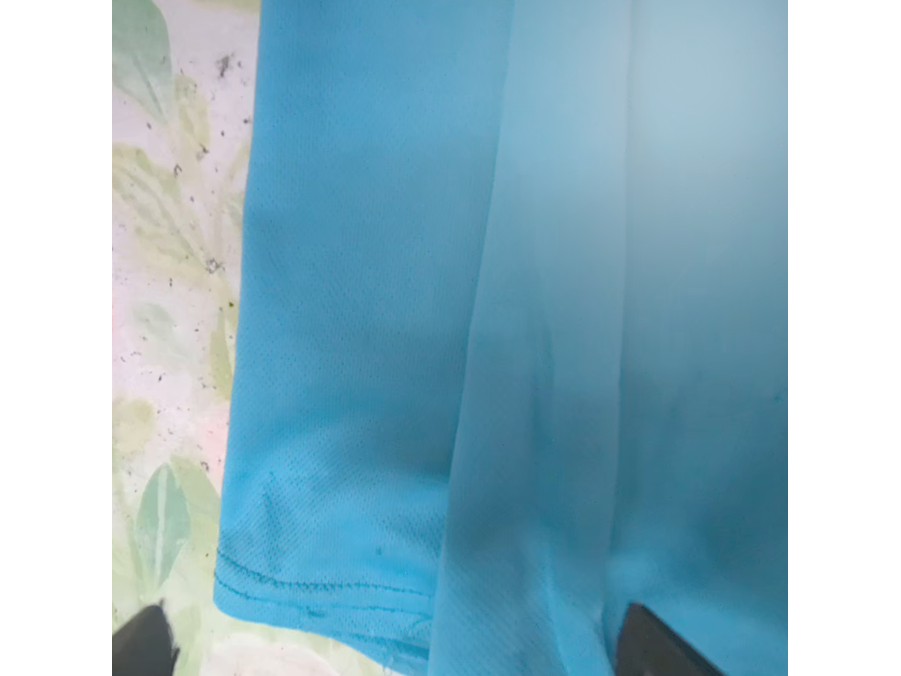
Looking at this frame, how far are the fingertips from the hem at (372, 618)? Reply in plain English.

6cm in a straight line.

